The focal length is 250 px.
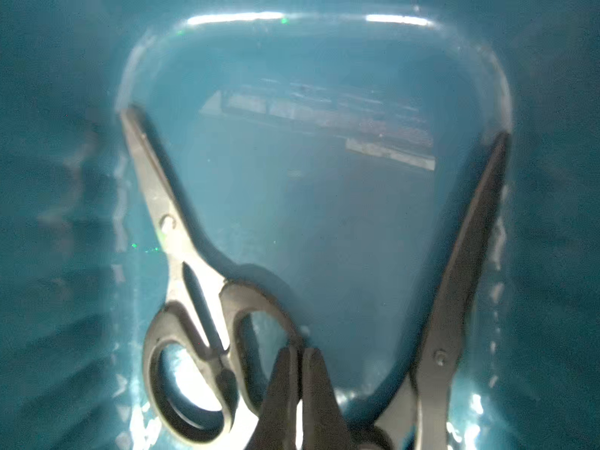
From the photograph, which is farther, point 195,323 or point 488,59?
point 195,323

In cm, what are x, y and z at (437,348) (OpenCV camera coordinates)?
(5.1, 4.3, 9.4)

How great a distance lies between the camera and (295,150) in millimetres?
90

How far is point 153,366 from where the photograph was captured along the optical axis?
11.1cm

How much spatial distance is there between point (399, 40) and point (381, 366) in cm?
11.1

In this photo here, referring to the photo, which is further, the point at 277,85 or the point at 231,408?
the point at 231,408

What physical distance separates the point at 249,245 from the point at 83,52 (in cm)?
7.7

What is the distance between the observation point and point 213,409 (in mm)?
115

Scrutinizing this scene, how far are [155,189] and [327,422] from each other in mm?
90

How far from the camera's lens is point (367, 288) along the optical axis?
0.324ft

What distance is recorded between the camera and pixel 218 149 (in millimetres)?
92

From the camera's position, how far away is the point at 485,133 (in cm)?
8.8

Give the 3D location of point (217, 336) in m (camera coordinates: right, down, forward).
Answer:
(-0.035, 0.044, 0.107)

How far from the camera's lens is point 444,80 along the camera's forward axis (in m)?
0.08

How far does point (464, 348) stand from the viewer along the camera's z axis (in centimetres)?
9.6

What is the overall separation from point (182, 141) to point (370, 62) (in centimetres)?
7.1

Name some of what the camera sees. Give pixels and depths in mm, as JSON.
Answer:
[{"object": "scissors", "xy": [171, 233], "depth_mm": 101}]
